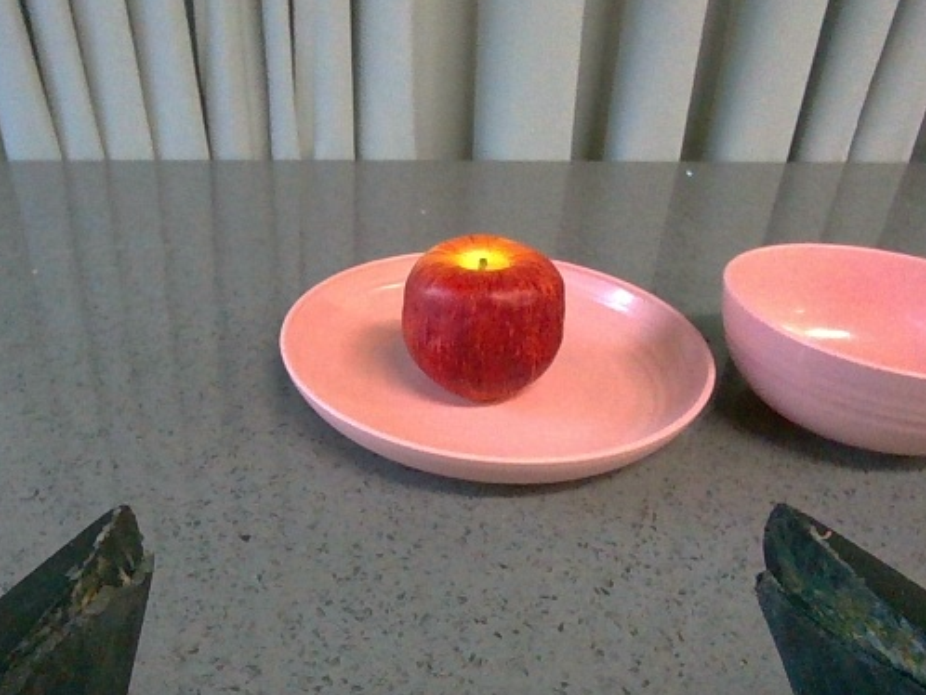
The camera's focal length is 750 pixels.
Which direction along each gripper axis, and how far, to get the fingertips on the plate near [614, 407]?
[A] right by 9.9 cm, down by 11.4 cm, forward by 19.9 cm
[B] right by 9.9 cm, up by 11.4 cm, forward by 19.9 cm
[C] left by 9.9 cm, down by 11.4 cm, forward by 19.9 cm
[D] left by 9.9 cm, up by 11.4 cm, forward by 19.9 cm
A
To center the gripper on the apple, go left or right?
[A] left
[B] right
B
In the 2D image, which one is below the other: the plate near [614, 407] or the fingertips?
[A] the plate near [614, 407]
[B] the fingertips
B
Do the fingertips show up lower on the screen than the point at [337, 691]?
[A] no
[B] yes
A
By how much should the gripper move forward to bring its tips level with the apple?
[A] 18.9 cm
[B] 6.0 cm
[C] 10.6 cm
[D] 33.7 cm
A
